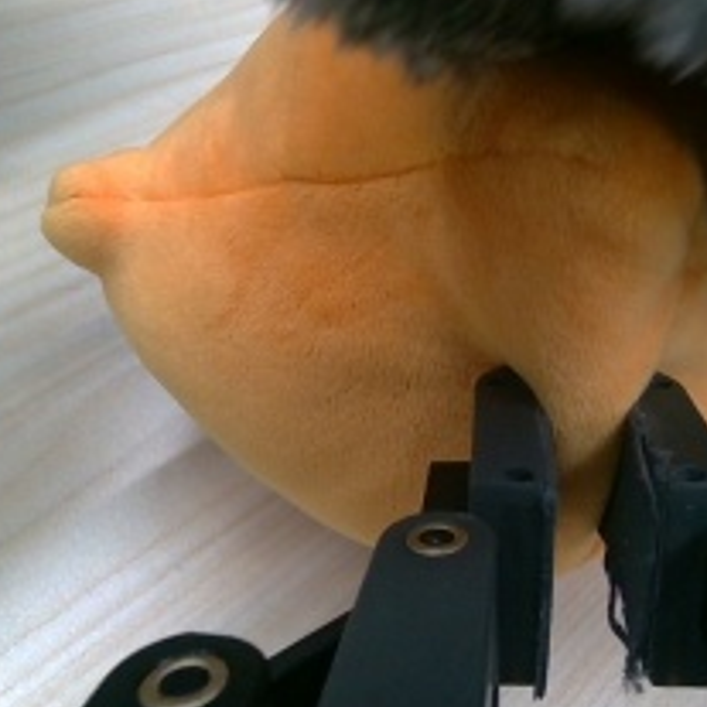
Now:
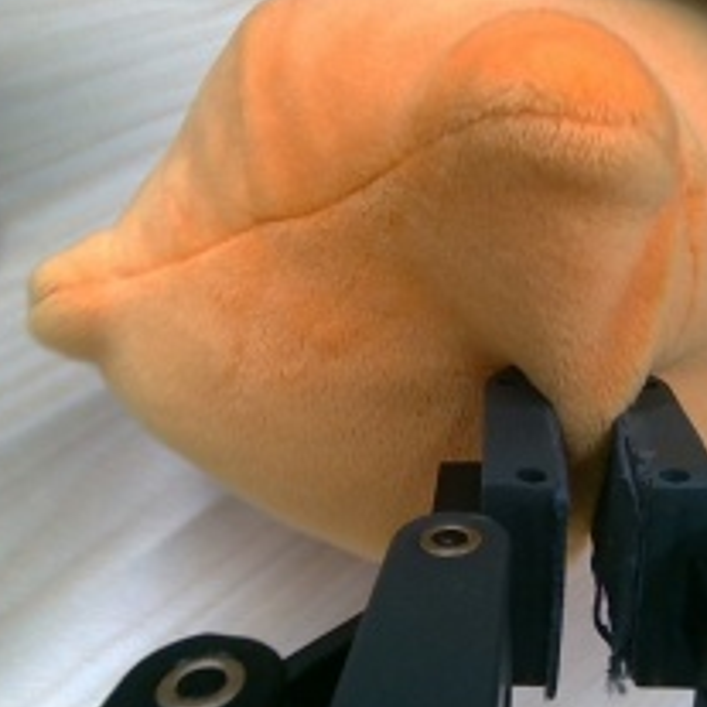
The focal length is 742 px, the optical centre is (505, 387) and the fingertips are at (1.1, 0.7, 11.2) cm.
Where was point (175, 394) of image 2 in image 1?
[169, 324]
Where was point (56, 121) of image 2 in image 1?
[44, 52]
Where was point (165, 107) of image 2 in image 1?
[159, 47]
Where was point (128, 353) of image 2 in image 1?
[132, 273]
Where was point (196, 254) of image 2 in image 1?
[220, 194]
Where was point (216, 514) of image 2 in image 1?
[195, 456]
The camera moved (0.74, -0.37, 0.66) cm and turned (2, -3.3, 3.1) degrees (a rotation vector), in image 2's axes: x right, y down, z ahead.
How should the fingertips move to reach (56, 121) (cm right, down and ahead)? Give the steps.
Match in image 1: (44, 52)
Lens distortion: small
With the camera's turn undone = (44, 52) rotated by (-2, 3.3, -3.1) degrees = (91, 116)
Shift in x = 91 - 56 = 35 px
Pixels from centre = 91 - 505 = -414 px
Depth = (focal length × move right - pixels from centre × move ahead) / shift = (742 × 0.74 - (-414) × 0.66) / 35 = (549.08 - (-273.24)) / 35 = 822.32 / 35 = 23.5 cm
Right of the camera ≈ -14.4 cm
Down from the camera ≈ -8.5 cm
From the fingertips = (right, down, depth) - fingertips = (-14.4, -8.5, 23.5) - (1.1, 0.7, 11.2) = (-15.5, -9.2, 12.3) cm
Between the fingers? no
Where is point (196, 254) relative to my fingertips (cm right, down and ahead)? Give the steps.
Match in image 1: (220, 194)
Lens distortion: small
With the camera's turn undone = (220, 194) rotated by (-2, 3.3, -3.1) degrees = (261, 239)
Shift in x = 261 - 196 = 65 px
Pixels from centre = 261 - 505 = -244 px
Depth = (focal length × move right - pixels from centre × move ahead) / shift = (742 × 0.74 - (-244) × 0.66) / 65 = (549.08 - (-161.04)) / 65 = 710.12 / 65 = 10.9 cm
Right of the camera = (x - centre x) × depth / focal length = (196 - 505) × 10.9 / 742 = -4.5 cm
Down from the camera = (y - centre y) × depth / focal length = (254 - 387) × 10.9 / 742 = -2.0 cm
From the fingertips = (right, down, depth) - fingertips = (-4.5, -2.0, 10.9) - (1.1, 0.7, 11.2) = (-5.6, -2.7, -0.3) cm
Between the fingers? no
